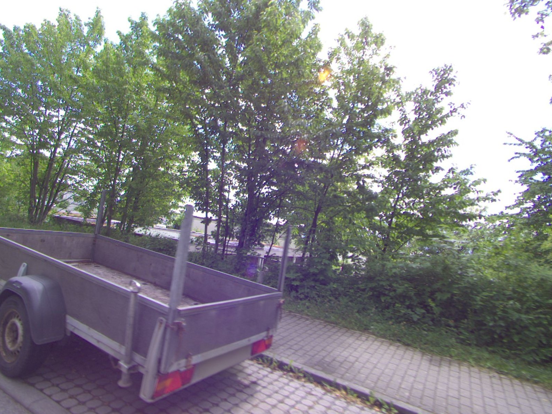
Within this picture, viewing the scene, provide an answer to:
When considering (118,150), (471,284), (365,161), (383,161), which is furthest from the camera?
(118,150)

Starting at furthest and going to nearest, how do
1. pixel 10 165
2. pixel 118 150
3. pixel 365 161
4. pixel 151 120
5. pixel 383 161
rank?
pixel 10 165 → pixel 118 150 → pixel 151 120 → pixel 365 161 → pixel 383 161

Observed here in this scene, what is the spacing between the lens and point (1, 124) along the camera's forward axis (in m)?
14.1

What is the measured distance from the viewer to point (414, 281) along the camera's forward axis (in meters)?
6.39

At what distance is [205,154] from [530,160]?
59.2ft

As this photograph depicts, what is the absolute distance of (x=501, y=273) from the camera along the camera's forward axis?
5791 millimetres

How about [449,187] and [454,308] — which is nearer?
[454,308]

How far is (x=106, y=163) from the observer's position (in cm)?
1065

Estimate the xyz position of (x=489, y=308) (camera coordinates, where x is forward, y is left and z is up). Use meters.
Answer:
(5.42, -3.33, -1.53)

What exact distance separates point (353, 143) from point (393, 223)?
266 centimetres

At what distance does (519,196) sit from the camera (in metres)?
20.7

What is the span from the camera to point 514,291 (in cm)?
528

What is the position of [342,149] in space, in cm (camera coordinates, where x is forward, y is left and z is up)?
(783, -149, 124)

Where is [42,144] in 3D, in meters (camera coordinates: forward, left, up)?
(11.27, 7.89, 2.03)

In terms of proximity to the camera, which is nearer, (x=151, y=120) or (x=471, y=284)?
(x=471, y=284)

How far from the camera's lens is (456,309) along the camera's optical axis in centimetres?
573

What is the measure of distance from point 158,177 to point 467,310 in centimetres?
805

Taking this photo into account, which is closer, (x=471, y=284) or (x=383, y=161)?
(x=471, y=284)

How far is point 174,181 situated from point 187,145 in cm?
245

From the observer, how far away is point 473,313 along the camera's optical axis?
5.43 meters

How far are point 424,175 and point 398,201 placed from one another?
0.97m

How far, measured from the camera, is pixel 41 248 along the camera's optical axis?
13.4 feet

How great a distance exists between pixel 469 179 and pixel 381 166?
208 centimetres
